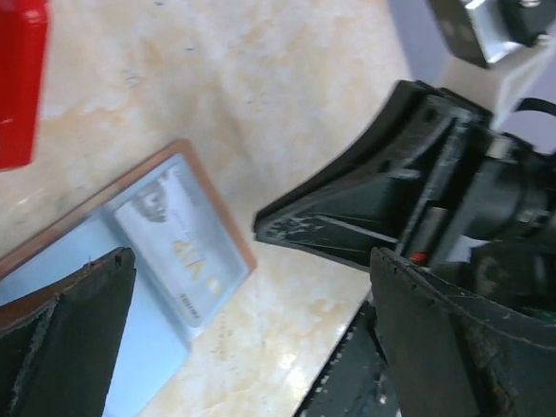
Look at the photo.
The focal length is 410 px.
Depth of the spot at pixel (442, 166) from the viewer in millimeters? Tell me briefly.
The spot at pixel (442, 166) sits about 211mm away.
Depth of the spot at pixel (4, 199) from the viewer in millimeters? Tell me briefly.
The spot at pixel (4, 199) sits about 178mm away.
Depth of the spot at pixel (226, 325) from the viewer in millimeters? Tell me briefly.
The spot at pixel (226, 325) sits about 272mm away.
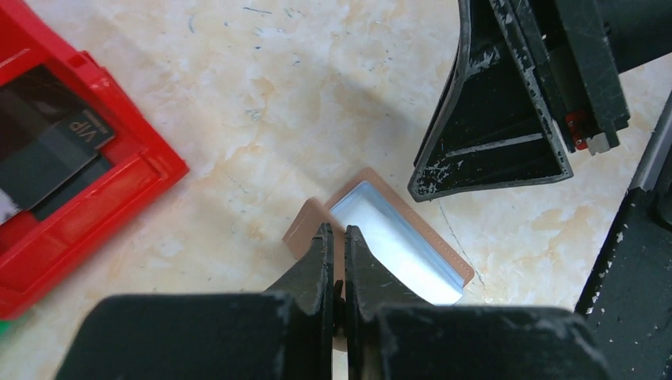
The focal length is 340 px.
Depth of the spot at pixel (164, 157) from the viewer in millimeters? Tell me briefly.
The spot at pixel (164, 157) sits about 198mm away.
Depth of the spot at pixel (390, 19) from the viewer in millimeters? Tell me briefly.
The spot at pixel (390, 19) sits about 299mm away.
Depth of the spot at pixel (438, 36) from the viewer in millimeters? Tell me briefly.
The spot at pixel (438, 36) sits about 299mm away.
